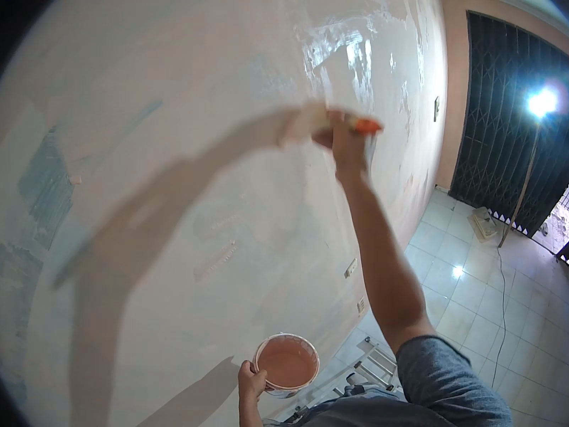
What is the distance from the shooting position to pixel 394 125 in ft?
2.64

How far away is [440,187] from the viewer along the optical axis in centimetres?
257.0

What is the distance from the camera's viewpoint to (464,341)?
1.40m

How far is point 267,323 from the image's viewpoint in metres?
0.64

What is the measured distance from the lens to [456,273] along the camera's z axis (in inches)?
77.06

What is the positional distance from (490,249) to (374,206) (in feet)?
9.01

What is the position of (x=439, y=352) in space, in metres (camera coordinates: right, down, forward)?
(0.188, 0.169, 0.177)

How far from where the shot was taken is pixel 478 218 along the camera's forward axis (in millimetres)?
2015

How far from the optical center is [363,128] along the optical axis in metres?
0.28

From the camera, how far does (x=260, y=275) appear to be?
0.52 m

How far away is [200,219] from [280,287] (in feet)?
1.16

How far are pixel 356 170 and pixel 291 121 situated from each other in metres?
0.19

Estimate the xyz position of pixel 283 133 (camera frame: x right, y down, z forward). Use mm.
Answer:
(-3, -154, 406)

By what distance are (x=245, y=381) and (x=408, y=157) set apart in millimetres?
1298

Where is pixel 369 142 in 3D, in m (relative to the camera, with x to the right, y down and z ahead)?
(0.120, -0.103, 0.288)

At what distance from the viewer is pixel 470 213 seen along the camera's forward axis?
2.15 meters
